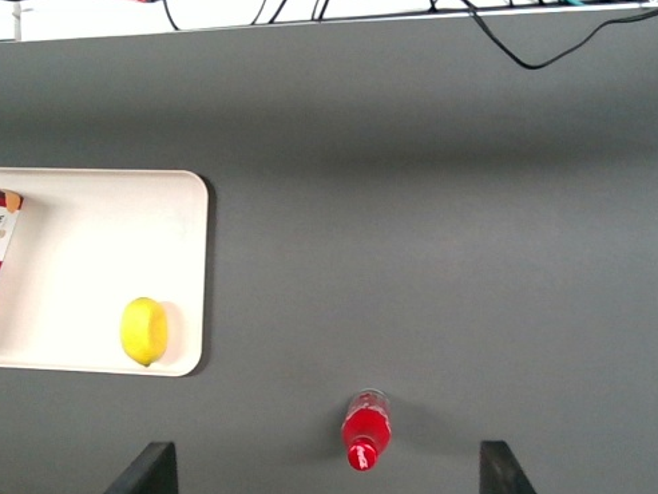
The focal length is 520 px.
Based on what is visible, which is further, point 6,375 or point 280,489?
point 6,375

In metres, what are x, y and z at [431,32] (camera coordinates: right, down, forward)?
(0.133, -0.277, 0.674)

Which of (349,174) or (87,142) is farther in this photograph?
(87,142)

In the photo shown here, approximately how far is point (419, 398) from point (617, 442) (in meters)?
0.250

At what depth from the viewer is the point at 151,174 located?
0.703 meters

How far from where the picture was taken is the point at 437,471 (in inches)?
24.67

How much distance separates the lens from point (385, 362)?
0.646m

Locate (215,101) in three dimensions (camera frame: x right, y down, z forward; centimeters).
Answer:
(-14.9, -19.2, 70.1)

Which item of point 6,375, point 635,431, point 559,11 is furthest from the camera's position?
point 6,375

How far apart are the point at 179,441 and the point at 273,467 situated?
12.8 cm

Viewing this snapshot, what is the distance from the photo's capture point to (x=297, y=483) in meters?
0.646

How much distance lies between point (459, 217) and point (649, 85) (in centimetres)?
29.2

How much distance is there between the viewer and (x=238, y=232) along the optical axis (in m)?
0.682

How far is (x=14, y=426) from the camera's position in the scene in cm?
69.8

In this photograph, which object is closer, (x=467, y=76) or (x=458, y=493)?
(x=458, y=493)

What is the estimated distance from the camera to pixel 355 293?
658 millimetres

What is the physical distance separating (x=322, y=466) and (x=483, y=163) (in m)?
0.436

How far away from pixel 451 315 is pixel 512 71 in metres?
0.321

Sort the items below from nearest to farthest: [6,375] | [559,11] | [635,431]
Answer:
[635,431] < [559,11] < [6,375]

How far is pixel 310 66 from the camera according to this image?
2.261ft

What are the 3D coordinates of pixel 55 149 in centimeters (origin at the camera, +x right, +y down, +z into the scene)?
(-37.0, -13.2, 72.2)

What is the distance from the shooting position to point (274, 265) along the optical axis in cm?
67.3

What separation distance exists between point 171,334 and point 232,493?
0.724 feet
